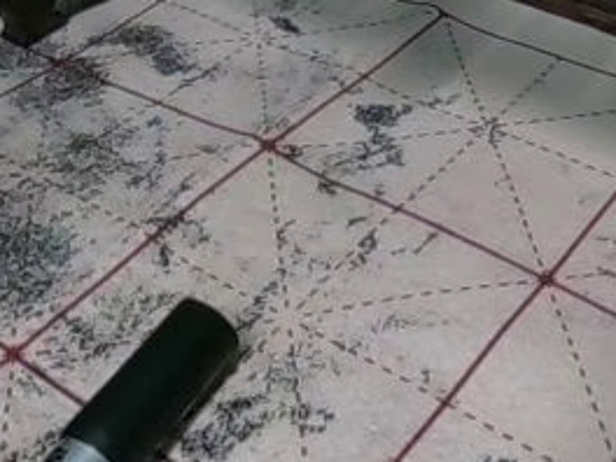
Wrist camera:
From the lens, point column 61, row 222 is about 11 in away.
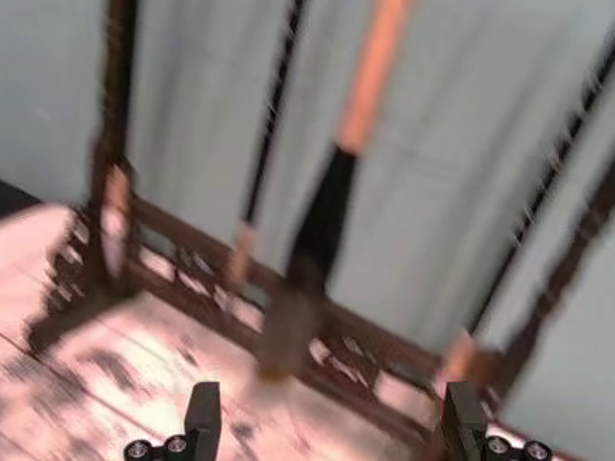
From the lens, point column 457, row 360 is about 14 in away.
